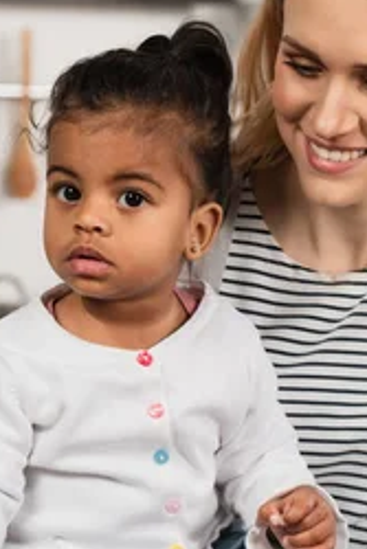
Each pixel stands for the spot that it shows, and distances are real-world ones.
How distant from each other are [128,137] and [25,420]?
236 millimetres

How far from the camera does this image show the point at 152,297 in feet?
5.53

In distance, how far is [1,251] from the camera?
4.12m

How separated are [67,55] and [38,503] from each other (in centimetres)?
250

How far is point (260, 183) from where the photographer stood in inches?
80.9

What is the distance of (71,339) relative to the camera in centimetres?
166

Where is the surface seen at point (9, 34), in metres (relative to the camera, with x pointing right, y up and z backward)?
(-0.34, 0.47, -4.05)

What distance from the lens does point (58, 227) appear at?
1624 millimetres

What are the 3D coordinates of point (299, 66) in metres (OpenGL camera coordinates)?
(0.10, 0.18, -1.80)

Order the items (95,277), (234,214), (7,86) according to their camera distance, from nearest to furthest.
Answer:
(95,277), (234,214), (7,86)

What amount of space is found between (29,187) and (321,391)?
2136mm

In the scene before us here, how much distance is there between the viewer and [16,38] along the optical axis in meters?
4.05

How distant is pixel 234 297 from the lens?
203cm

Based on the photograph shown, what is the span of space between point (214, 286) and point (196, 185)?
0.34 meters

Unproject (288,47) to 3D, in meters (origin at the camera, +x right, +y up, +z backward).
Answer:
(0.09, 0.19, -1.80)

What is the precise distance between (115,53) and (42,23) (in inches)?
94.8

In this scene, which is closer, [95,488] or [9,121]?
[95,488]

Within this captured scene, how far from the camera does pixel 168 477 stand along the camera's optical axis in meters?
1.67

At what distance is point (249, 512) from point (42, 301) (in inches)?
9.5

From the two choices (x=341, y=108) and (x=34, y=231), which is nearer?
(x=341, y=108)

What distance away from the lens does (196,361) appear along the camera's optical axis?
1.70 m

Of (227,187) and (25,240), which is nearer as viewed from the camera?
(227,187)

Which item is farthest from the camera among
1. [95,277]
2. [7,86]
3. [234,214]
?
[7,86]
